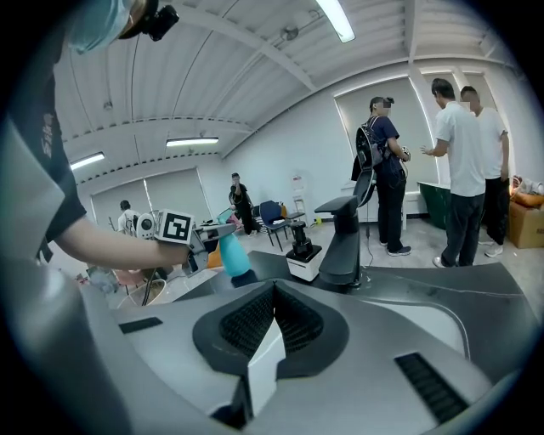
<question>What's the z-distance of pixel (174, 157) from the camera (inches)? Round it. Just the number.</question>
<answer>128</answer>
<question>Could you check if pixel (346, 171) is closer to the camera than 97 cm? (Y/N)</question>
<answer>N.</answer>
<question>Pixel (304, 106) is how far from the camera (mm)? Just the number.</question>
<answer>2223</answer>
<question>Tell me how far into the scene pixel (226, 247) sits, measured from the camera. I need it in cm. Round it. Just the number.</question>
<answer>35</answer>
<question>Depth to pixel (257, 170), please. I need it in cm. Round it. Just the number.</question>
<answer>363</answer>
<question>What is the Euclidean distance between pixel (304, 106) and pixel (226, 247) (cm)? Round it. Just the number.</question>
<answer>321</answer>
